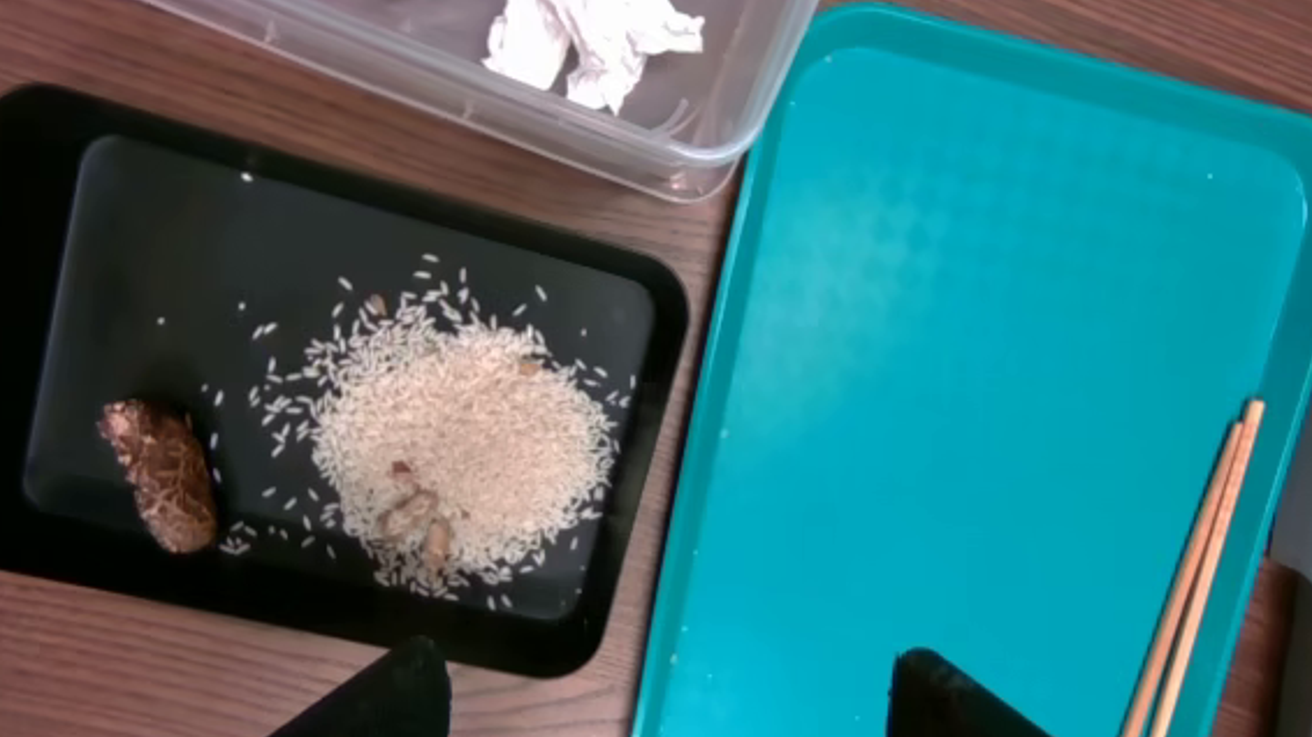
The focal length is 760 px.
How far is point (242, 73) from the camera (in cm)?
31.3
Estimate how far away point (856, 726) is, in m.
0.387
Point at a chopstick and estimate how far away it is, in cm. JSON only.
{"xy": [1255, 409], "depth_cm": 38.7}
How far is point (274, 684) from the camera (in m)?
0.350
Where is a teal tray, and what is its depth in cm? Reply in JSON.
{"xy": [1048, 232], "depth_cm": 36.3}
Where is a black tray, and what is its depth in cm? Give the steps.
Location: (147, 223)
Opposite edges: (252, 617), (344, 172)
Apparent size = sqrt((344 - 252)^2 + (617 - 172)^2) = 454 px
Physical size ≈ 19.8 cm
Distance from the camera = focal length * physical size / apparent size = 760 * 19.8 / 454 = 33.1 cm
